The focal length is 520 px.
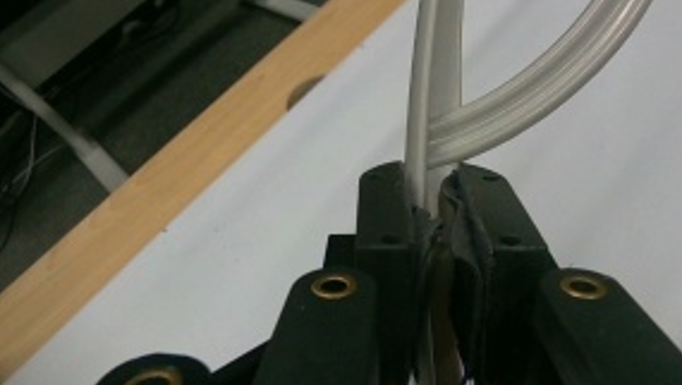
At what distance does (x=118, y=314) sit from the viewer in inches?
13.12

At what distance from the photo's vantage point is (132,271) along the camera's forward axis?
0.35m

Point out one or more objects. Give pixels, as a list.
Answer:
- hanger (431, 87)

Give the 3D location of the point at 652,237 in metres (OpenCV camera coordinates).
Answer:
(0.155, 0.022, 0.242)

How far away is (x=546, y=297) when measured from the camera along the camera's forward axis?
70 millimetres

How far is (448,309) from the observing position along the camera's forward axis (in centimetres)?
9.4

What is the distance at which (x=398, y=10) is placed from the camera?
42.4cm

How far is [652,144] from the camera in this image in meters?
0.27

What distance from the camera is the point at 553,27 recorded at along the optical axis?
35.3cm

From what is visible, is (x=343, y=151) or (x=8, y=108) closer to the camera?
(x=343, y=151)

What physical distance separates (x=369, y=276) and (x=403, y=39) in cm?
34.9

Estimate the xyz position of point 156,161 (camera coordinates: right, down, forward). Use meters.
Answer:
(-0.148, -0.024, 0.443)

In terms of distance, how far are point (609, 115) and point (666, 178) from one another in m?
0.05

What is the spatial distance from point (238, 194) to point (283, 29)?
1452mm

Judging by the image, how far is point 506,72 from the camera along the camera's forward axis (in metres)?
0.34

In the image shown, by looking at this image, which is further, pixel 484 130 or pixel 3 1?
pixel 3 1

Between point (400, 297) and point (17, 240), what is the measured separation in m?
1.71

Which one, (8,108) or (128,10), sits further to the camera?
(8,108)
